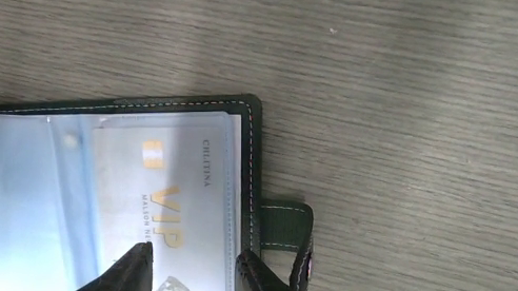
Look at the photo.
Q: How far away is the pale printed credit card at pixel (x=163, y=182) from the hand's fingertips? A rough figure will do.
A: About 0.03 m
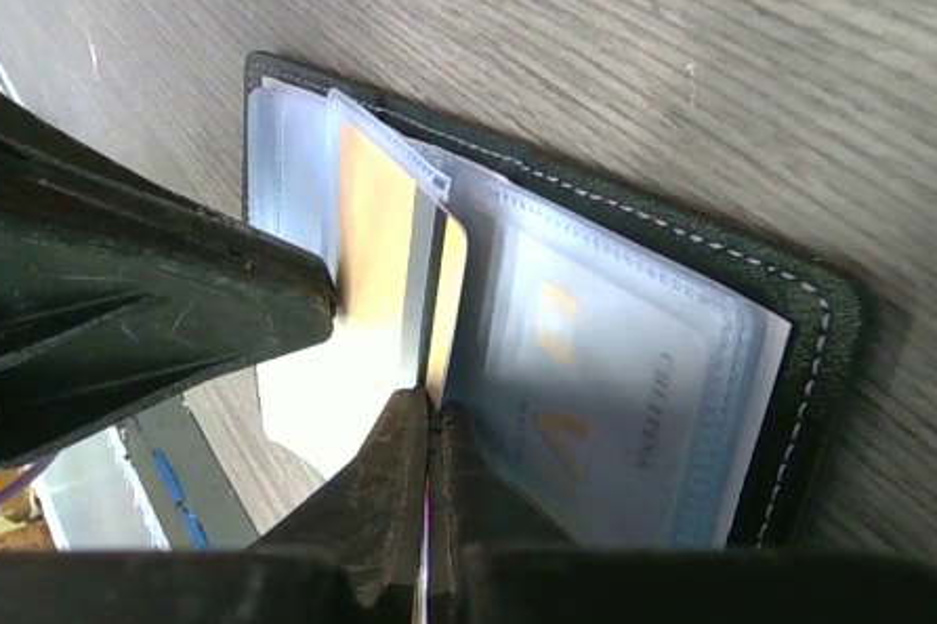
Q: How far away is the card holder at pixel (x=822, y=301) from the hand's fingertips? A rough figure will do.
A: About 0.08 m
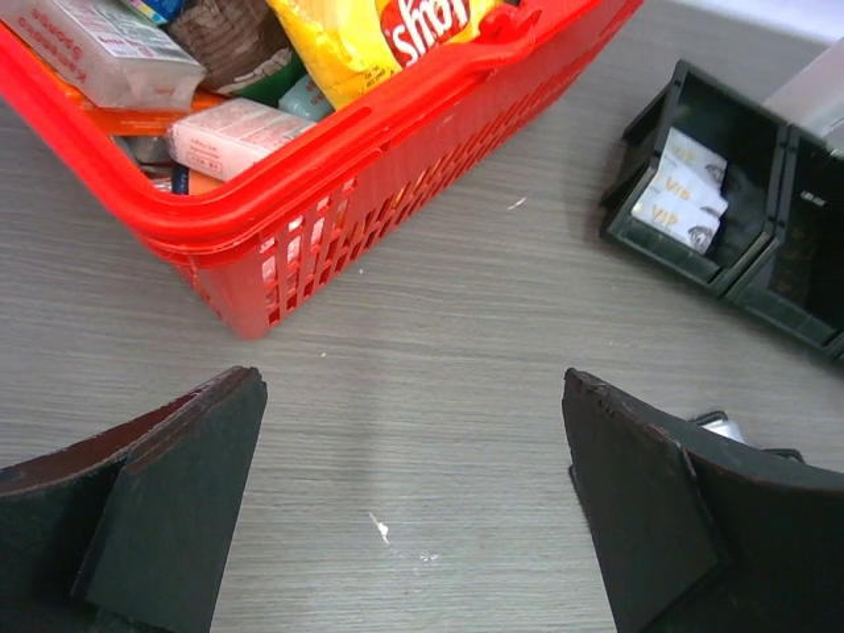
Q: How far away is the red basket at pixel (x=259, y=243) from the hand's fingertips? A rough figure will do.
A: About 0.06 m
